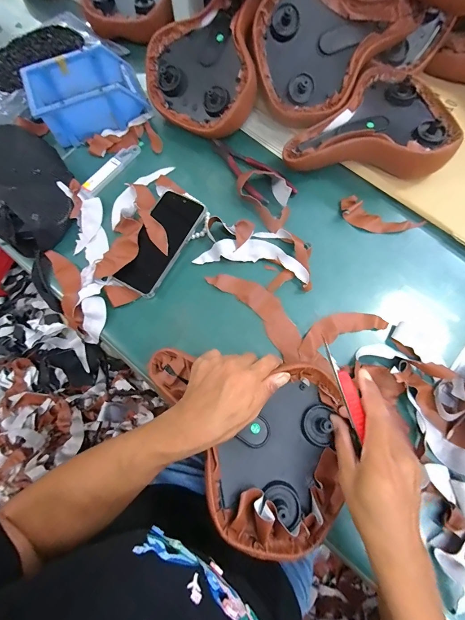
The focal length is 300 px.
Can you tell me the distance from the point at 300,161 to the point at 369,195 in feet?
0.396

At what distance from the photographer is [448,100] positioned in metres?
0.523

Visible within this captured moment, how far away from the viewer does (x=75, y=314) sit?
411 millimetres

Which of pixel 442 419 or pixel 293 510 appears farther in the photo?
pixel 442 419

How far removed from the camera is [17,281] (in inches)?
49.79

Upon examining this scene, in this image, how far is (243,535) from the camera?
0.294 meters

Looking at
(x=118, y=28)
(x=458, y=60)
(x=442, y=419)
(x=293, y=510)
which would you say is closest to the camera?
(x=293, y=510)

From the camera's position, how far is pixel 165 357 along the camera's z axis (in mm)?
372

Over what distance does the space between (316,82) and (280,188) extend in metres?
0.182

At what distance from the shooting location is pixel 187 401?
1.003 feet

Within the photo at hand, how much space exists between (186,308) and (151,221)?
0.474 feet

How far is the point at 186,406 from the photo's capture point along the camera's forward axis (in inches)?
11.83

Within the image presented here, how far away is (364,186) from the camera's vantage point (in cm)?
46.9

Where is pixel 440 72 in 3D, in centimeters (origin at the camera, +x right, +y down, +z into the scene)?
(35.9, -41.3, 50.8)

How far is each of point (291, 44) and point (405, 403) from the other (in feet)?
1.762

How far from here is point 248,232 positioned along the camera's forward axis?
0.436 metres

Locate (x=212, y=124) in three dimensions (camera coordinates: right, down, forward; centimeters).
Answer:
(-3.2, -30.1, 47.0)

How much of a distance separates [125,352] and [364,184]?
0.440m

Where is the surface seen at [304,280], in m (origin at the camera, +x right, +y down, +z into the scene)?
(0.099, -0.041, 0.413)

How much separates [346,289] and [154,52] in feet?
1.603

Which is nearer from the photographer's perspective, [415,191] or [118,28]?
[415,191]

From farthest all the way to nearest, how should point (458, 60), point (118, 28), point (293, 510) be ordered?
1. point (118, 28)
2. point (458, 60)
3. point (293, 510)

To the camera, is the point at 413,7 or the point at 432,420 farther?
the point at 413,7
